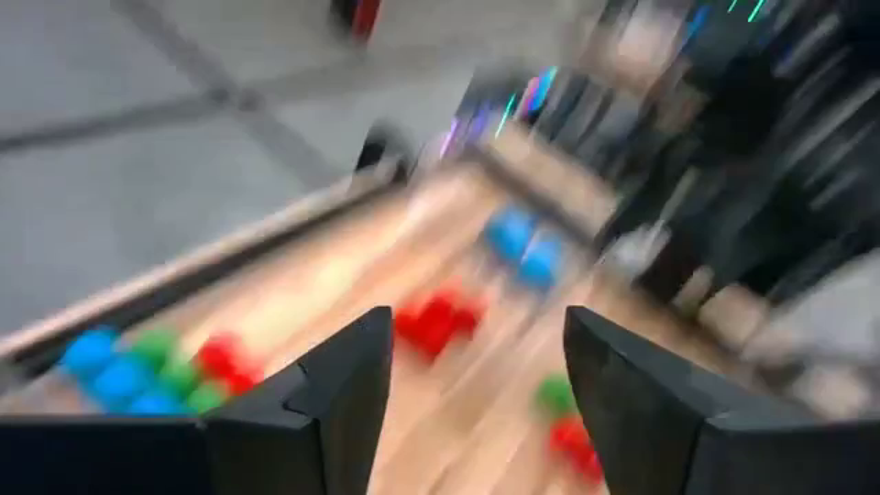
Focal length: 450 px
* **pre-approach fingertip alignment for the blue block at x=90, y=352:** 0.256 metres left; 0.116 metres down
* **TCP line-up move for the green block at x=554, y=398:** 0.109 metres right; 0.256 metres down
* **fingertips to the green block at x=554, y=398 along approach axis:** 0.299 metres
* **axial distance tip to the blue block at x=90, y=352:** 0.166 metres
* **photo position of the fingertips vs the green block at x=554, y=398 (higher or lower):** higher
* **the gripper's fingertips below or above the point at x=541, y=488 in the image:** above
